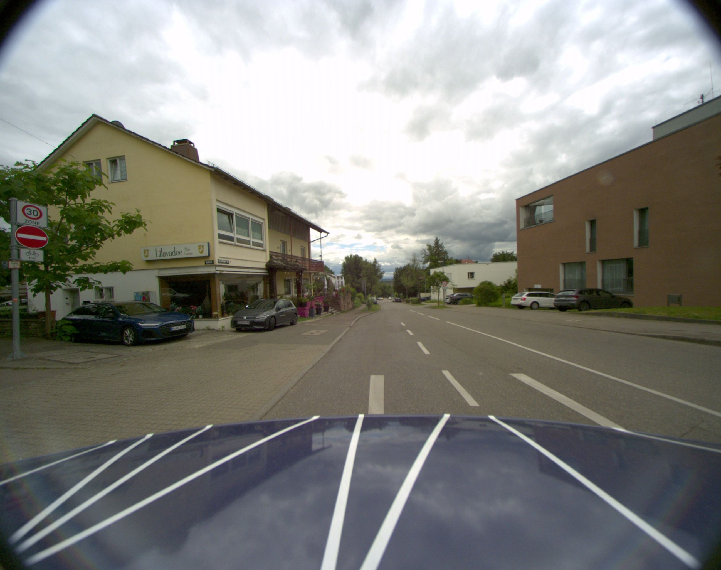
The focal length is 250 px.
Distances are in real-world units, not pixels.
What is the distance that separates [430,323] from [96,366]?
41.5 feet

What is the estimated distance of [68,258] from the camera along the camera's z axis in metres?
9.47

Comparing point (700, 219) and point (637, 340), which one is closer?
point (637, 340)

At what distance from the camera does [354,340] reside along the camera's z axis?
945cm

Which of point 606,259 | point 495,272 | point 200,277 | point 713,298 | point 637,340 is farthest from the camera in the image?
point 495,272

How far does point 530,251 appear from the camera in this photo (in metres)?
25.7

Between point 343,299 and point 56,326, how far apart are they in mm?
20589

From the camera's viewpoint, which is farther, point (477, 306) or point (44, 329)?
point (477, 306)

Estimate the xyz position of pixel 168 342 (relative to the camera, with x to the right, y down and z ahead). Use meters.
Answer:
(-7.09, 2.01, 9.27)

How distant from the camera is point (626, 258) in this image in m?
17.7

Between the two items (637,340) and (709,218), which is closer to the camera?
(637,340)

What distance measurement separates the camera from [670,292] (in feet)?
50.9

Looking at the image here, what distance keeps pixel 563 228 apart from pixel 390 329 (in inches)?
804

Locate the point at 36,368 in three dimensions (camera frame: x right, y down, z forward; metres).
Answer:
(-7.71, 1.90, 6.00)

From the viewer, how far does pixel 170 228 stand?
11.5 metres

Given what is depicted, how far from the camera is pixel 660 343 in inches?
299

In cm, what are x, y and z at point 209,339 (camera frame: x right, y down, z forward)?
(-614, 206, 1019)

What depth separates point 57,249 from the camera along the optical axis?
24.3ft

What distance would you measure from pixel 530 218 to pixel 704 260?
44.3ft

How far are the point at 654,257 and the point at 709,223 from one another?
2.85m

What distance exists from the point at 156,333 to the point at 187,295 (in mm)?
8376

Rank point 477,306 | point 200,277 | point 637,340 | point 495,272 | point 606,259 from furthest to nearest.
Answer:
1. point 495,272
2. point 477,306
3. point 606,259
4. point 200,277
5. point 637,340

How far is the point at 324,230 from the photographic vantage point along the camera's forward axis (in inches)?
939
